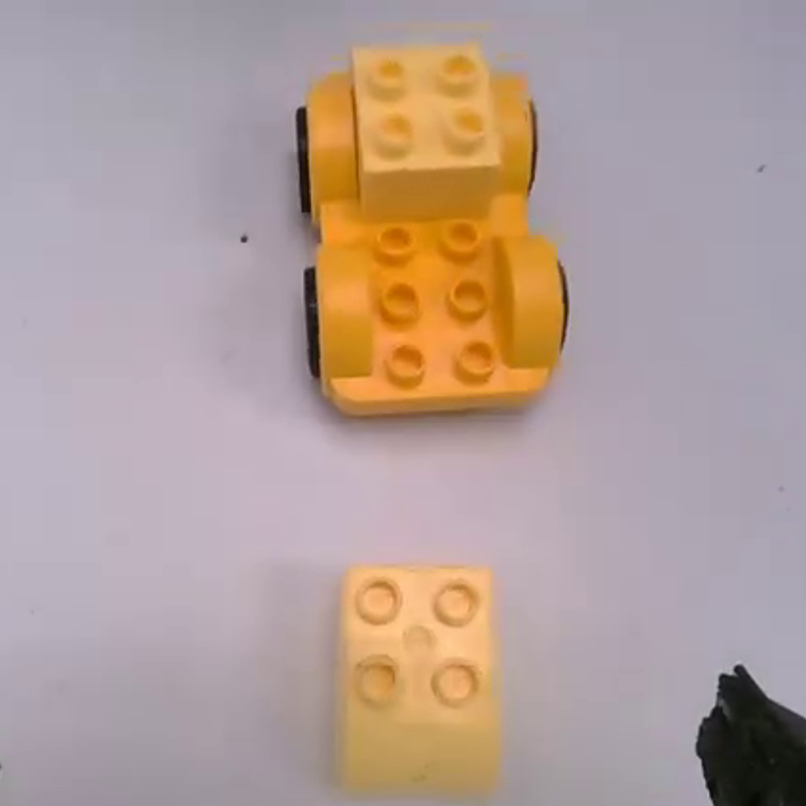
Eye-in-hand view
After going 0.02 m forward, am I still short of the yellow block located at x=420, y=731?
Yes

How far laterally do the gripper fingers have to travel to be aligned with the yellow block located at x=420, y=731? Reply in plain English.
Measured left/right from the fingertips, the yellow block located at x=420, y=731 sits 1.7 cm right.

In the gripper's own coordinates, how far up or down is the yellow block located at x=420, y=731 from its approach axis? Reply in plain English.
For the arm to point straight at the yellow block located at x=420, y=731, its up/down shift in the gripper's own frame is 4.2 cm down.

